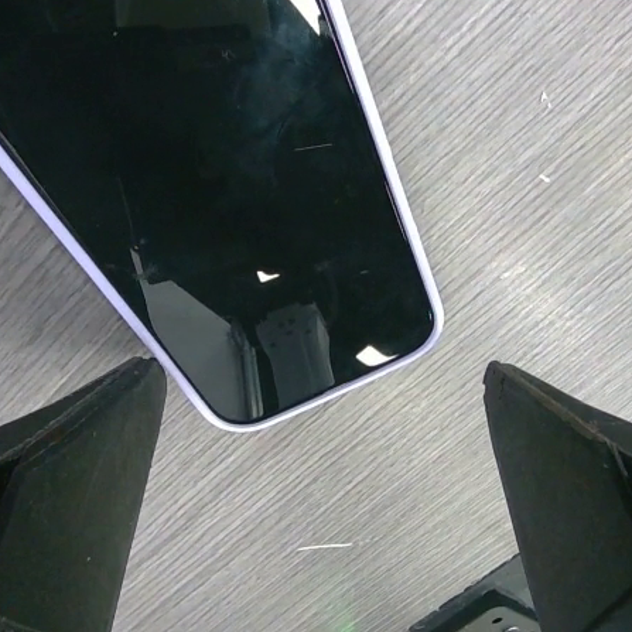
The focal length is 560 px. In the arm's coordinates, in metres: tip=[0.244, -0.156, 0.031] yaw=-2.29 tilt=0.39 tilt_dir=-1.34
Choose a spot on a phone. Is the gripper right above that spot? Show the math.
Phone: pixel (176, 108)
Where the gripper would land: (312, 338)
Gap right in the image ≈ -0.029 m
Gap up in the image ≈ 0.068 m
Image right, in the arm's axes = (cos(yaw), sin(yaw)) = (cos(-2.29), sin(-2.29)) = (-0.659, -0.752)
Image up, in the arm's axes = (-sin(yaw), cos(yaw)) = (0.752, -0.659)
Move = gap right × image right + gap up × image up = -0.029 × (-0.659, -0.752) + 0.068 × (0.752, -0.659) = (0.070, -0.023) m
Goal = tip + move = (0.244, -0.156) + (0.070, -0.023) = (0.314, -0.179) m
Distance to move = √(0.070² + (-0.023)²) = 0.074 m
Lined up (within 0.02 m)? 0.074 ≥ 0.02, so no
